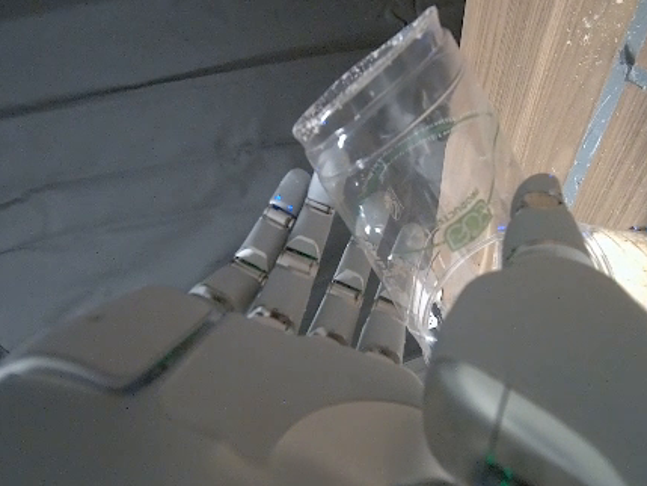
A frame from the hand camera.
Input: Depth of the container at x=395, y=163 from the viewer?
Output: The container at x=395, y=163 sits about 4.0 in away.
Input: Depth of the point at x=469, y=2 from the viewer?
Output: The point at x=469, y=2 sits about 17.9 in away.
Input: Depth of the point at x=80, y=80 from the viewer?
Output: The point at x=80, y=80 sits about 17.7 in away.
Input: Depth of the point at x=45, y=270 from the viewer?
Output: The point at x=45, y=270 sits about 23.2 in away.
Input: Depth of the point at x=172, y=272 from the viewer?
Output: The point at x=172, y=272 sits about 25.1 in away.
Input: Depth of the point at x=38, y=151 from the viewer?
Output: The point at x=38, y=151 sits about 19.2 in away.
